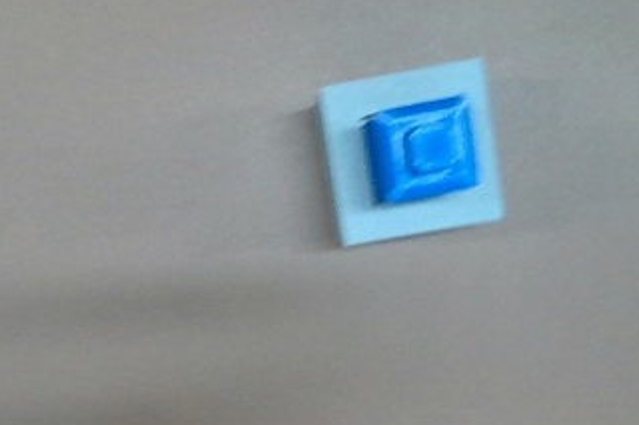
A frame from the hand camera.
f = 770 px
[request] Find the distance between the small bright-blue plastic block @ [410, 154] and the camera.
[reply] approximately 16.3 inches
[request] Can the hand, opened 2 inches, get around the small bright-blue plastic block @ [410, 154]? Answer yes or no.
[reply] no
